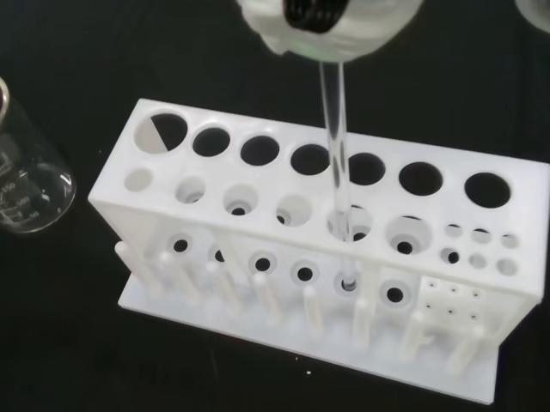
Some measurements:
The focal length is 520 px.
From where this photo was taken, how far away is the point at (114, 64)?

462 mm

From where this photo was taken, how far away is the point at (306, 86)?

426 mm

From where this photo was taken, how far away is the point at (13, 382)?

331 mm

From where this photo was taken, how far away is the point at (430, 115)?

399 mm

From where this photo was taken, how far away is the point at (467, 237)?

250 mm

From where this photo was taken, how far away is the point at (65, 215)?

389 mm

